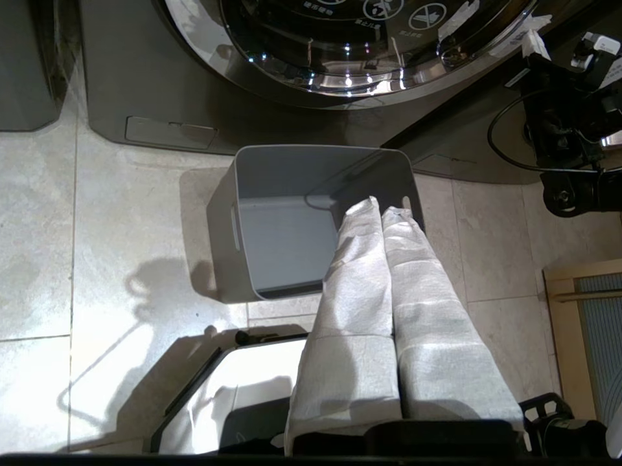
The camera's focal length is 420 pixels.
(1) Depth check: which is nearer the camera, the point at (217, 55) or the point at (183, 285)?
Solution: the point at (217, 55)
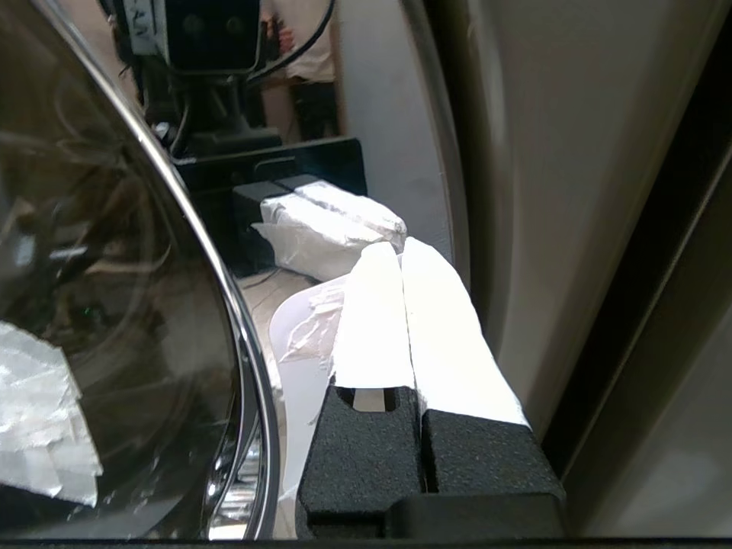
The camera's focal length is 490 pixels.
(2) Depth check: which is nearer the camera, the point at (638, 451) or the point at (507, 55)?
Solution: the point at (507, 55)
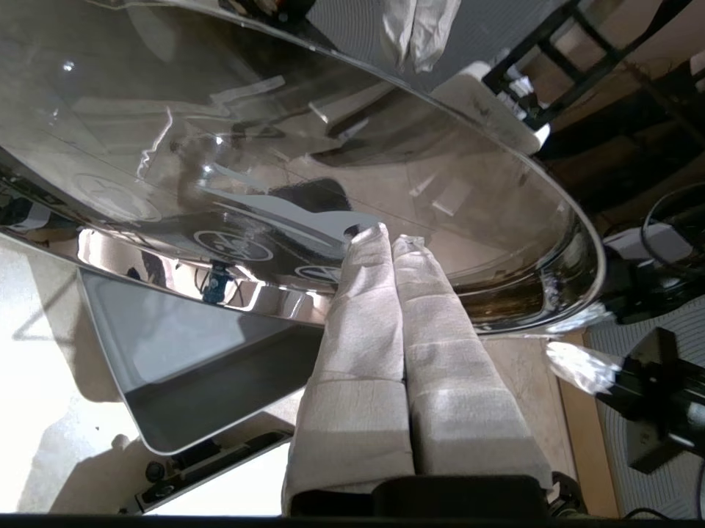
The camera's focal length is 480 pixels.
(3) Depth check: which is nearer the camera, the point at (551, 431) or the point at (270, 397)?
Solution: the point at (270, 397)
